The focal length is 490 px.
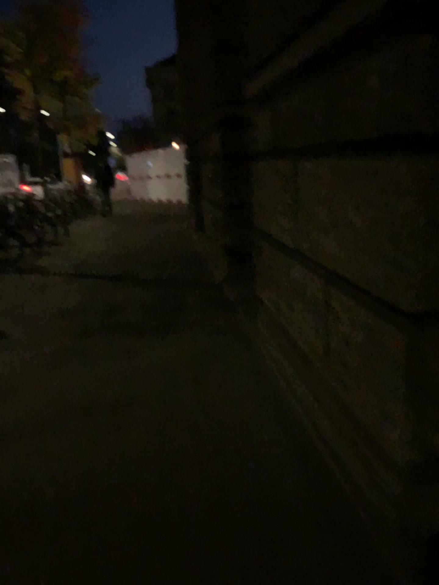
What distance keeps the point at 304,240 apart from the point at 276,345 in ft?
3.24

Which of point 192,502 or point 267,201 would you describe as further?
point 267,201

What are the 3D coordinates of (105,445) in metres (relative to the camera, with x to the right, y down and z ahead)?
(-0.56, 0.79, 2.41)

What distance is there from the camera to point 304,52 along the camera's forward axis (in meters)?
2.04

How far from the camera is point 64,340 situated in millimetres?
3992

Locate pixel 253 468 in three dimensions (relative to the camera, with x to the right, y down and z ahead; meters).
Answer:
(0.15, 0.80, 2.15)

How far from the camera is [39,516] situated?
195 cm

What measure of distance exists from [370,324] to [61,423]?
1.80m

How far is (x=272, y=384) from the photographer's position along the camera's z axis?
9.63 ft

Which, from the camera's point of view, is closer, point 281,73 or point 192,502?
point 192,502

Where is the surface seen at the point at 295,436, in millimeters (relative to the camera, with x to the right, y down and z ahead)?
(369, 726, 2365)

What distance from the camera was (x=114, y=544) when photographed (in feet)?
5.82

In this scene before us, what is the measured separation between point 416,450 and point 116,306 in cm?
370

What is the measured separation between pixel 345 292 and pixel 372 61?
0.82m

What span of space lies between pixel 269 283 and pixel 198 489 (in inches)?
58.6

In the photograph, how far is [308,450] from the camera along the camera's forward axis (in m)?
2.25

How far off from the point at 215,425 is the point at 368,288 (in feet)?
4.00

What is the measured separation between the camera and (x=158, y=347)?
3.68 metres

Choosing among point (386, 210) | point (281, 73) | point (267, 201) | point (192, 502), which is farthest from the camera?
point (267, 201)

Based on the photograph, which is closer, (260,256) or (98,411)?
(98,411)

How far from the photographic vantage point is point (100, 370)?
333cm

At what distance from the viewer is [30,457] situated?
93.3 inches

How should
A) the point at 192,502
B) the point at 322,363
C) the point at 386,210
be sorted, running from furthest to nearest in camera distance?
the point at 322,363 > the point at 192,502 > the point at 386,210
